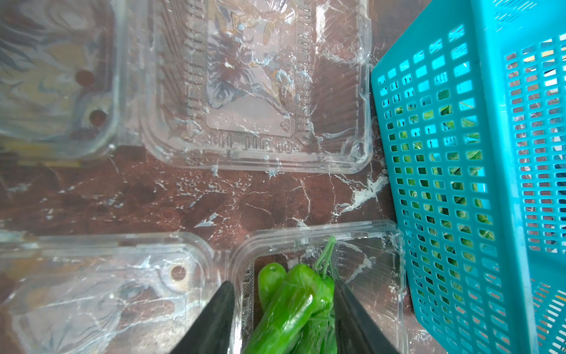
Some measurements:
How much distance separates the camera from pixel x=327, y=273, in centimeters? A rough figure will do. Its depth is about 18 centimeters.
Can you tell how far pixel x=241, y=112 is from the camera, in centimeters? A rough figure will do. It's roughly 16 centimeters from the lens.
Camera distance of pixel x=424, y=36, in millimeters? The camera is 148 millimeters from pixel x=424, y=36.
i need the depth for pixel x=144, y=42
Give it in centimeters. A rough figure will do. Close to 13 centimeters.
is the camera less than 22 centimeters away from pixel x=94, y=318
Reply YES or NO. YES.
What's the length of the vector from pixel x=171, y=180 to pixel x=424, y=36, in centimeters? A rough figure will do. About 21 centimeters, straight-line.
